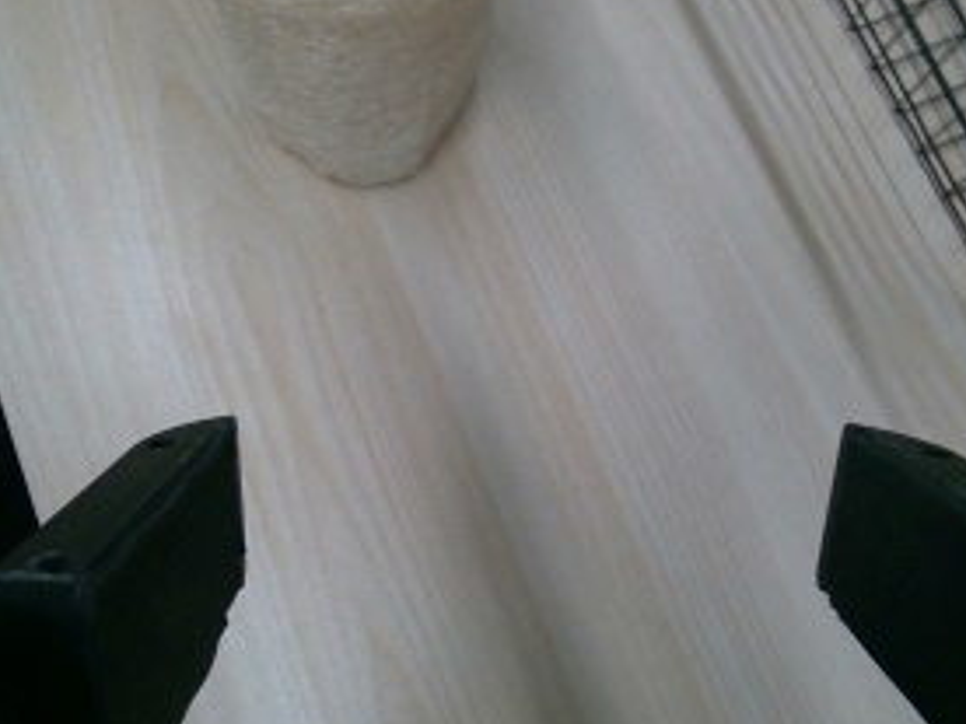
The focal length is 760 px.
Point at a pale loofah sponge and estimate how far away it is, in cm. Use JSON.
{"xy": [358, 50], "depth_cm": 14.5}
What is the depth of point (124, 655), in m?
0.068
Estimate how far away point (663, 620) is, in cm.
18.2
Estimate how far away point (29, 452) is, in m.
0.193
